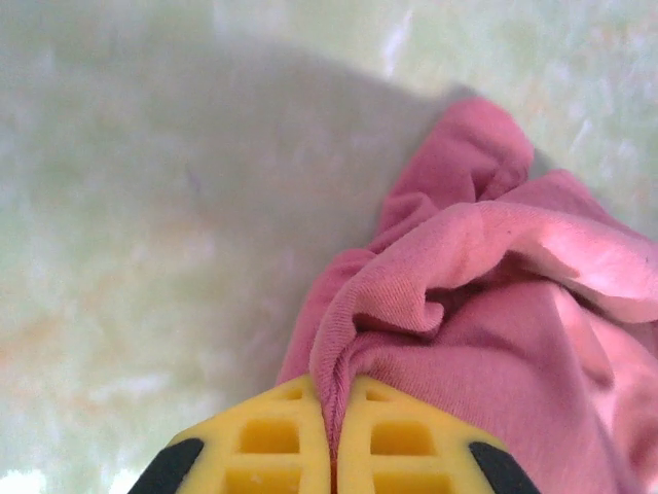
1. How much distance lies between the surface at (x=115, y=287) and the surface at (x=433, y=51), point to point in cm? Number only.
19.6
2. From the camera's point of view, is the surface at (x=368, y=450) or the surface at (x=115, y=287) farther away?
surface at (x=115, y=287)
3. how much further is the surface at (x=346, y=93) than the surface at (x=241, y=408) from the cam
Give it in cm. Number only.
12.4
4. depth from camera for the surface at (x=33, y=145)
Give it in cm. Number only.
15.0
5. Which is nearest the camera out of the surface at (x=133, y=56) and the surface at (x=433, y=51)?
surface at (x=133, y=56)
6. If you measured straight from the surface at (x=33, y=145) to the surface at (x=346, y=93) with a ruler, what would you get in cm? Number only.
13.5
